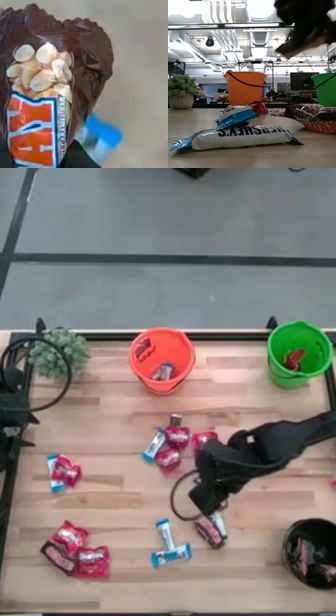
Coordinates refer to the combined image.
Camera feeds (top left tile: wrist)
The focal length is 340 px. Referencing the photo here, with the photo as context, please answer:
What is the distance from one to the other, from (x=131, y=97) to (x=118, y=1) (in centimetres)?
5.9

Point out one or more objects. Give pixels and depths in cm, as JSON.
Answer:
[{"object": "dark brown bar", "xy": [41, 115], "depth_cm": 9.2}]

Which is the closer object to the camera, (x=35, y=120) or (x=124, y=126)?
(x=35, y=120)

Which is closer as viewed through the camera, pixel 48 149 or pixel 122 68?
pixel 48 149

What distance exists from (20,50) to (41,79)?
0.011 meters

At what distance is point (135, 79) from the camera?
0.721 ft

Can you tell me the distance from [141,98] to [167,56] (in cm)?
2.9

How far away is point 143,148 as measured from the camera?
0.225m

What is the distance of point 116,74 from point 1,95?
5.21 inches

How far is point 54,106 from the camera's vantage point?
0.307ft

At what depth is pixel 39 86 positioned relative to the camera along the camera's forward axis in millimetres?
94

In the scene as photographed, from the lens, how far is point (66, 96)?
95 mm

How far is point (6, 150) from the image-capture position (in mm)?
93

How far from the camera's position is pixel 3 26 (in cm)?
10.1

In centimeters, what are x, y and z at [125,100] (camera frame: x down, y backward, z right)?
(1.1, -22.3, 2.5)

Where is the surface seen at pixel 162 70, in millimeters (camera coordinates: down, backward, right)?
(-8, -217, 45)

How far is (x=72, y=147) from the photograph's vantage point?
0.327 feet
